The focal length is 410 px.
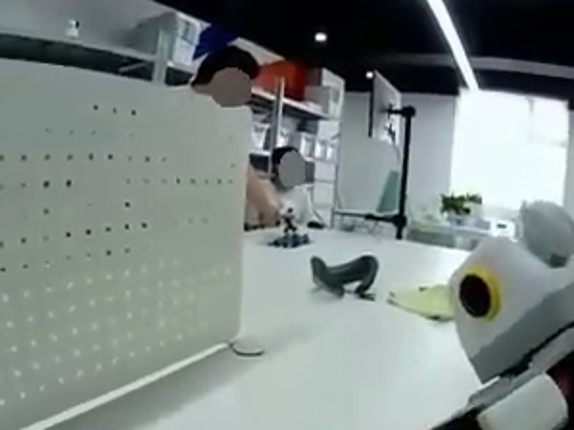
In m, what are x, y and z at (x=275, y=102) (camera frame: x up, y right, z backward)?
(1.072, -0.115, -3.768)

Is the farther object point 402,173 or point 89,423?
point 402,173

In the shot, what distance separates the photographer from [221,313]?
59.9 centimetres

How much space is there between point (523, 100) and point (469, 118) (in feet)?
2.893

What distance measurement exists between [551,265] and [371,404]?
0.365 metres

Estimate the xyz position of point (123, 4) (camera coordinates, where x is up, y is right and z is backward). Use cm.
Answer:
(179.6, -135.4, -287.6)

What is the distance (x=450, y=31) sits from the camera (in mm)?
3390

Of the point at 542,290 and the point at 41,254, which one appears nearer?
the point at 542,290

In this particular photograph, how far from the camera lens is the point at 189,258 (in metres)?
0.529

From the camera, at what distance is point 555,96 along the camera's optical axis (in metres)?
4.754

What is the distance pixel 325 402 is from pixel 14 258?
0.390 meters

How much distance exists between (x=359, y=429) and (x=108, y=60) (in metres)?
2.866

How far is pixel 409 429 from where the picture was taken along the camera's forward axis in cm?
40.4

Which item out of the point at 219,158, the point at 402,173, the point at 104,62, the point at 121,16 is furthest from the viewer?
the point at 121,16

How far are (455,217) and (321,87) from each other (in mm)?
2483

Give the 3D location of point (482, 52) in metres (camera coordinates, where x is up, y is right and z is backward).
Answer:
(2.183, 2.452, -4.518)

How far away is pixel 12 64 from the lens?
291mm

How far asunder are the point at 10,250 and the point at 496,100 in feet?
20.078

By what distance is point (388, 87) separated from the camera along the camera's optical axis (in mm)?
2197

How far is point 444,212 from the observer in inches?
153.14

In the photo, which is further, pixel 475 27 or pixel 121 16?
pixel 475 27

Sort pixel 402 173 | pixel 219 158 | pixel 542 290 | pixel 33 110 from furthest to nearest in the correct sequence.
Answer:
pixel 402 173 > pixel 219 158 > pixel 33 110 > pixel 542 290

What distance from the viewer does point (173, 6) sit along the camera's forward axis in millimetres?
3314
